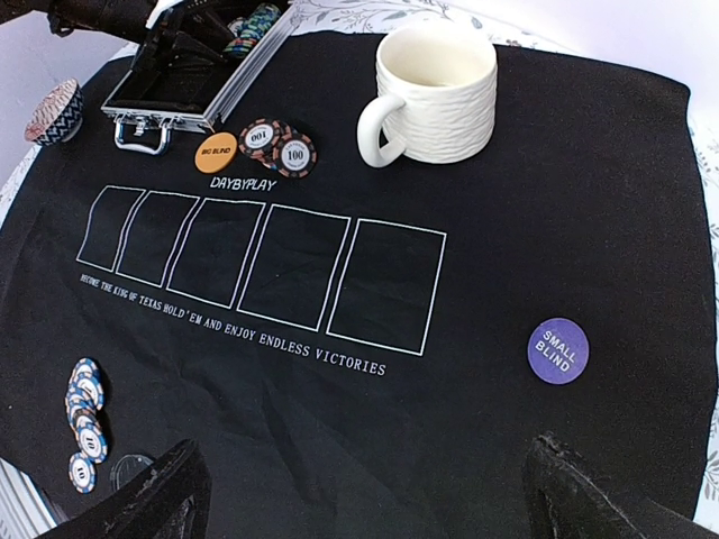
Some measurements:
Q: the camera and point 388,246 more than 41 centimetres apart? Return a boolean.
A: false
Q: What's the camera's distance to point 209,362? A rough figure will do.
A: About 28 centimetres.
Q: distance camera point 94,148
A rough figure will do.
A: I'd estimate 41 centimetres.
